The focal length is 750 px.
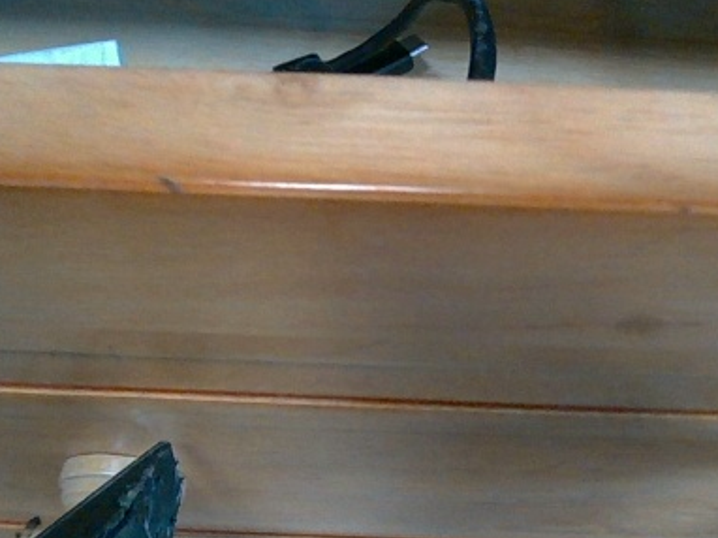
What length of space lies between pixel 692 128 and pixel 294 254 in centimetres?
3.7

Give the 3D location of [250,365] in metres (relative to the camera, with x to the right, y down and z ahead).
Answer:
(-0.012, 0.011, 0.086)

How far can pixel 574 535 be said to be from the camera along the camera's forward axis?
0.413 feet

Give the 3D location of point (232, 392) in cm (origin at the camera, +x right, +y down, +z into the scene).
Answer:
(-1.5, 1.5, 9.2)

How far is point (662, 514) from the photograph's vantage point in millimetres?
114

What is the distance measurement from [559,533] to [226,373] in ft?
0.230

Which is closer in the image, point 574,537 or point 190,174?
point 190,174

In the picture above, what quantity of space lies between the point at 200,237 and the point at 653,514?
8.7 cm

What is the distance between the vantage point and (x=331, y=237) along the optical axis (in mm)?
66

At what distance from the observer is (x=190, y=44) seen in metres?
0.238

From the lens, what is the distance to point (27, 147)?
65 millimetres

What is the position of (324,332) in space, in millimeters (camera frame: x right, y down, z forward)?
(-3, 7, 78)

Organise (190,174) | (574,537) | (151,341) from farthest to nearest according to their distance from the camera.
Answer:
1. (574,537)
2. (151,341)
3. (190,174)

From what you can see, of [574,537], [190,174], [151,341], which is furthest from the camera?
[574,537]

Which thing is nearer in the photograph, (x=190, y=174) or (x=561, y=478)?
(x=190, y=174)

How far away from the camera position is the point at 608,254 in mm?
64

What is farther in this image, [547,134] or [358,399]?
[358,399]

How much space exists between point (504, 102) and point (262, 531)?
0.098 metres

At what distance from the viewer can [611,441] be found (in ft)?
0.310

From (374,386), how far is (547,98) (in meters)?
0.038

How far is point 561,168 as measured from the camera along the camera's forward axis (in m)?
0.062

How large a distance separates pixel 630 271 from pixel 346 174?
0.027 metres

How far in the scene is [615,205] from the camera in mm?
60
